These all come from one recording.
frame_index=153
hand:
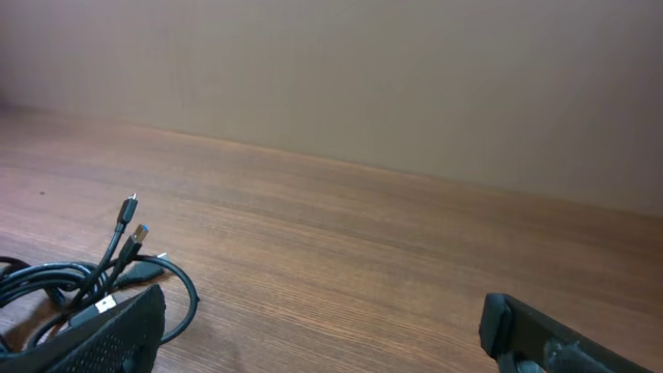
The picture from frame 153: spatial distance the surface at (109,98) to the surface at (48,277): 59.1 centimetres
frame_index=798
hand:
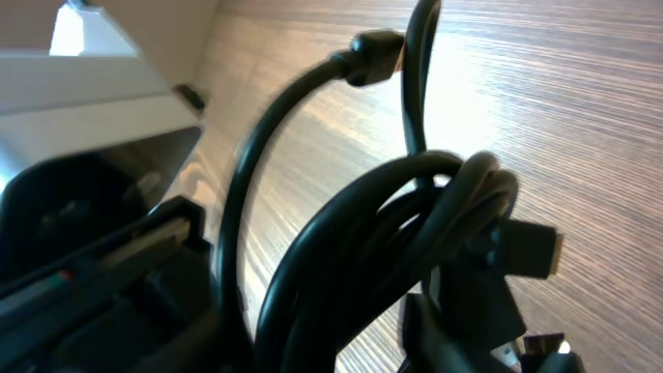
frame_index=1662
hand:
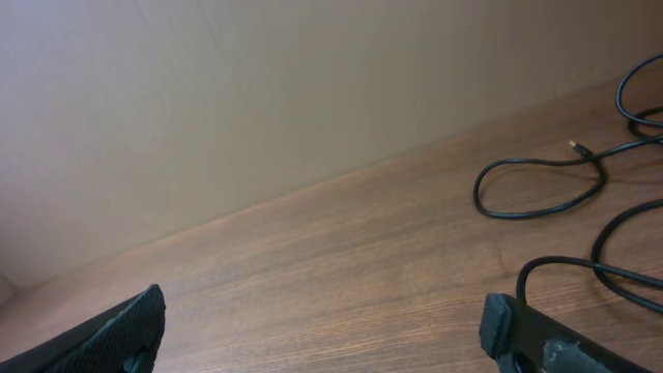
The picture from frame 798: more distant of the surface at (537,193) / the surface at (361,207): the surface at (537,193)
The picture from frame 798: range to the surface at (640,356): 21.3 centimetres
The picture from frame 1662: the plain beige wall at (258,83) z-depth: 57.8 centimetres
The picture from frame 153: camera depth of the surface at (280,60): 60.0 centimetres
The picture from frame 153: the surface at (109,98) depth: 74.7 centimetres
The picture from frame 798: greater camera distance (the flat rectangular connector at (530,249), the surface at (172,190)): the surface at (172,190)
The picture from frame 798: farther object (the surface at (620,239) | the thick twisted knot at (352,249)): the surface at (620,239)
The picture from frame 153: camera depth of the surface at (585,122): 50.7 centimetres
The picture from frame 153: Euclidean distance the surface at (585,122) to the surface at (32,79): 113.5 centimetres
